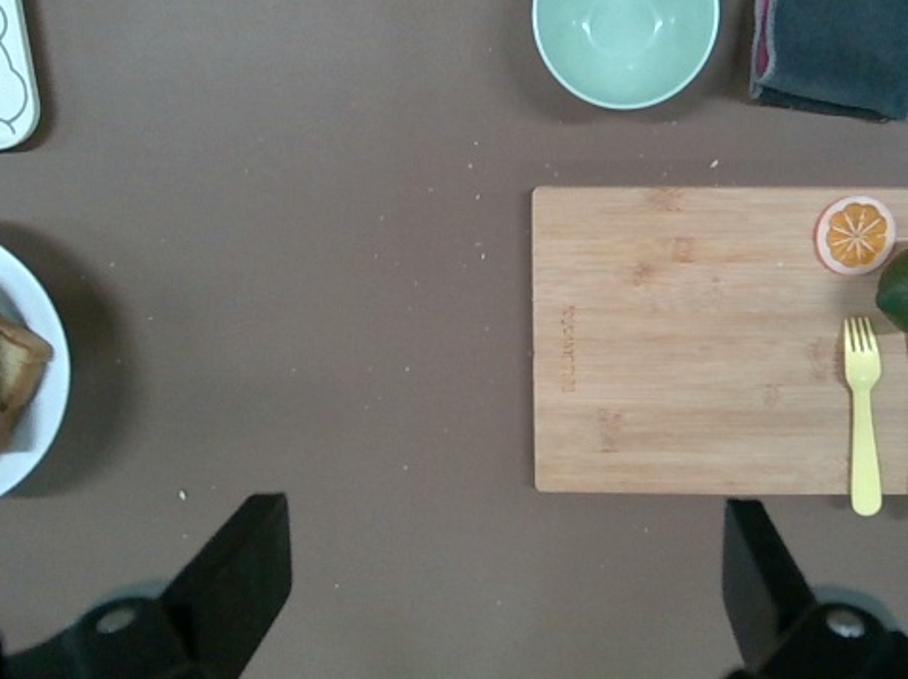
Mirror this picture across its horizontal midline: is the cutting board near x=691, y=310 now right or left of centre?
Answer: Right
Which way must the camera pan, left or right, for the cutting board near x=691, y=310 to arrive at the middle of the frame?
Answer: Right
